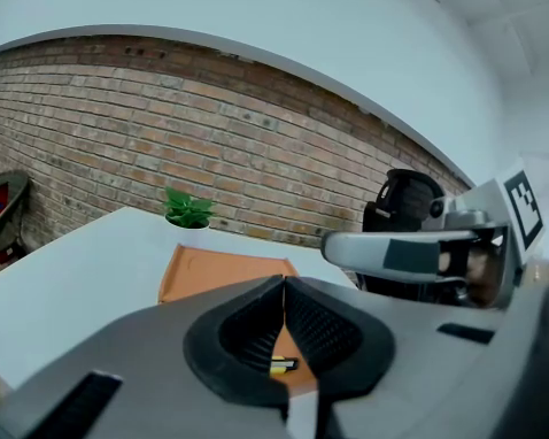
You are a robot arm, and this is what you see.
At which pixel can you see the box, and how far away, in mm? (218, 275), 304 mm
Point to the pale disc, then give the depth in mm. Not in frame.
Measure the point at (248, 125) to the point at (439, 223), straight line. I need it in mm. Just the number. 702
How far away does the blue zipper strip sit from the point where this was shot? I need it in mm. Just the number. Not visible.
